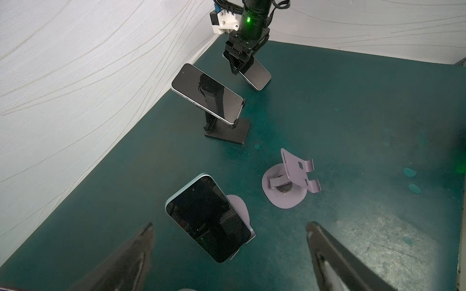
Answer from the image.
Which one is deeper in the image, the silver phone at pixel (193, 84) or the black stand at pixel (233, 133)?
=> The black stand
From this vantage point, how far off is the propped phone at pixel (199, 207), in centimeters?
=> Around 22.3 cm
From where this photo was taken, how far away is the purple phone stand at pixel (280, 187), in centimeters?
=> Around 32.6 cm
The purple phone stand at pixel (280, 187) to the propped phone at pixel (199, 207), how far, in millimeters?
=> Around 176 mm
